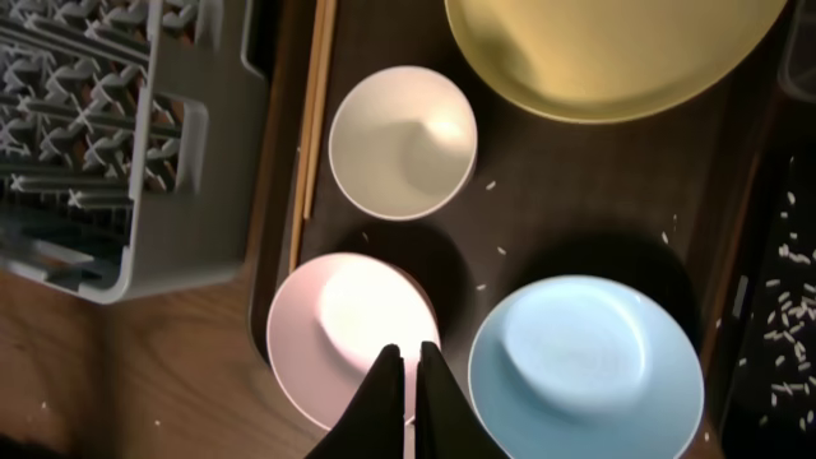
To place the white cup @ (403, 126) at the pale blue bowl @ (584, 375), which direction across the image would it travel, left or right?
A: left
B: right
B
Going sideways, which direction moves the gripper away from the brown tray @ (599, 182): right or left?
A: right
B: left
B
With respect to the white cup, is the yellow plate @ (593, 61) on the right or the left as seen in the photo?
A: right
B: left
A
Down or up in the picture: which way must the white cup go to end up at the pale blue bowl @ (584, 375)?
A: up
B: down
B
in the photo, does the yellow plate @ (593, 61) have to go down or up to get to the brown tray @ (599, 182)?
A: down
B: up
A
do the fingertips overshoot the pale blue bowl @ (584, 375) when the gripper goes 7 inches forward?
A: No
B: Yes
B
